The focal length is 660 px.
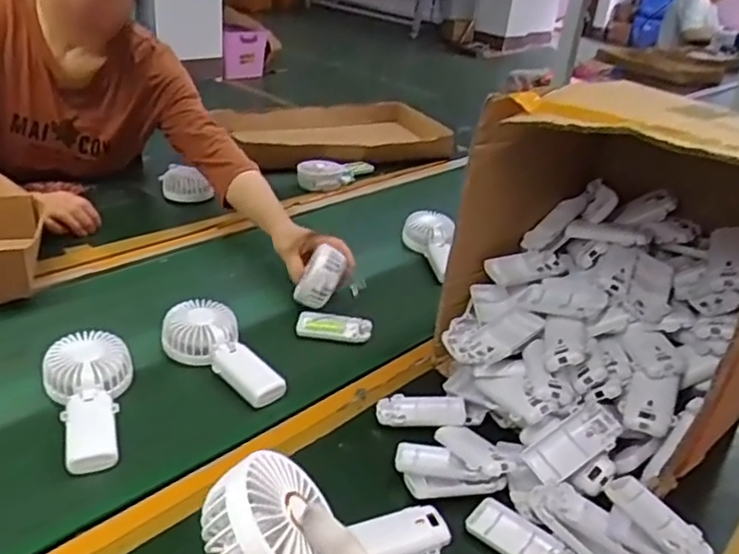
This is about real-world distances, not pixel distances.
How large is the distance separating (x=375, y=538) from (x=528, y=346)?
27.4 centimetres

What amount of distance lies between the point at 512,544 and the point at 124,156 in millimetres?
953

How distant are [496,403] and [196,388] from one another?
0.334 metres

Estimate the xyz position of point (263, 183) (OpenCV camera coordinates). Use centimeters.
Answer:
(-16.4, -14.4, 101.6)

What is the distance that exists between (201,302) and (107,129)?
1.792ft

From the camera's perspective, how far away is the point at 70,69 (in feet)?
3.601

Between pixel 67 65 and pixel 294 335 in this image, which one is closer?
pixel 294 335

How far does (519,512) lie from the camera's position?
2.017 feet

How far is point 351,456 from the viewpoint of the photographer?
0.668 meters

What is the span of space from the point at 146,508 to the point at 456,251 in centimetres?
41.0

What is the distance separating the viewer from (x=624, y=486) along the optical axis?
2.054 feet

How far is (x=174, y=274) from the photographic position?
0.951 metres

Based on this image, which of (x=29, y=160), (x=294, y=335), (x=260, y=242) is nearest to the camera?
(x=294, y=335)

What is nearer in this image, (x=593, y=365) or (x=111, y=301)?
(x=593, y=365)

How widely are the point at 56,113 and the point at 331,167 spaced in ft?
1.611

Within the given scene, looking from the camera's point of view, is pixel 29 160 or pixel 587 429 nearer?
pixel 587 429

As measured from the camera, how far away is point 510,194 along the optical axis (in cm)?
76.3

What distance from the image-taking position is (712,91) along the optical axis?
2.282 metres

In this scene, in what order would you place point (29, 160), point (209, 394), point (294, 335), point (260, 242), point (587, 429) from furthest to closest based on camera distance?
1. point (29, 160)
2. point (260, 242)
3. point (294, 335)
4. point (209, 394)
5. point (587, 429)

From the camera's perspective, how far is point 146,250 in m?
1.004

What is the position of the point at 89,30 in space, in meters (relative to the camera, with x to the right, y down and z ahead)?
(-0.460, -0.404, 1.077)

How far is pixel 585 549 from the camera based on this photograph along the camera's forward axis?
572 millimetres

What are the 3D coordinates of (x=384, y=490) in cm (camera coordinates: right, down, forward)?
(1.5, 20.6, 63.4)
